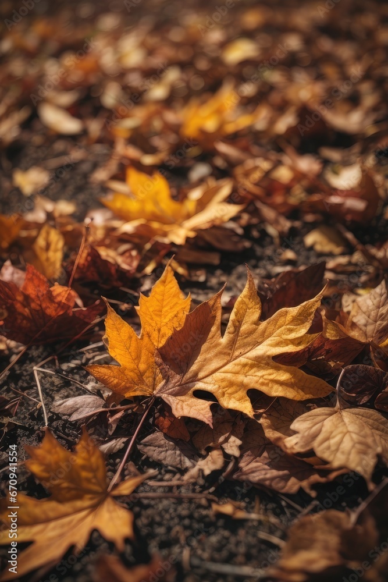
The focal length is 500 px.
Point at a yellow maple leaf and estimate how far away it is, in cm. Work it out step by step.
Position in the image: (212, 355)
Edges: (88, 367), (314, 337)
Apparent size = √((314 − 88)² + (367 − 337)²) = 228 px
Actual size ≈ 11.4 cm
Depth = focal length × actual size / apparent size = 500 × 11.4 / 228 = 25.0 cm
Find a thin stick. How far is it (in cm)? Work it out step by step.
Position in the image: (131, 445)
Edges: (109, 490), (154, 396)
Apparent size = √((154 − 109)² + (490 − 396)²) = 104 px
Actual size ≈ 5.0 cm
Depth = focal length × actual size / apparent size = 500 × 5.0 / 104 = 24.0 cm
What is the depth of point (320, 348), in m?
0.262
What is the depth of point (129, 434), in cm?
25.9
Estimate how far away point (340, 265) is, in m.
0.338
